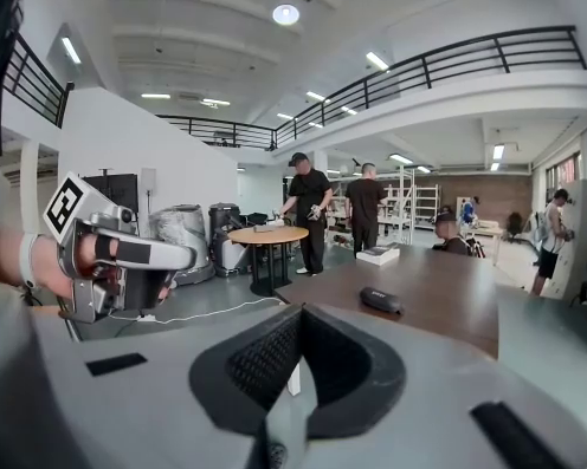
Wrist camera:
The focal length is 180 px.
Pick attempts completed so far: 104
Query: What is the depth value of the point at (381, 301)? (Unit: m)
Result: 0.57 meters
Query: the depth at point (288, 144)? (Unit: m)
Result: 4.88 meters
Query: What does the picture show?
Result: A wide view of a large indoor workspace with tables, shelves and several people, seen past a gripper's dark jaws.
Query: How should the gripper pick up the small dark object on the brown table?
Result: Gently, across its narrow sides.
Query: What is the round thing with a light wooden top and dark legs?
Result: It is a round table.
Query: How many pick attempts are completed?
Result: 104 pick attempts have been completed.
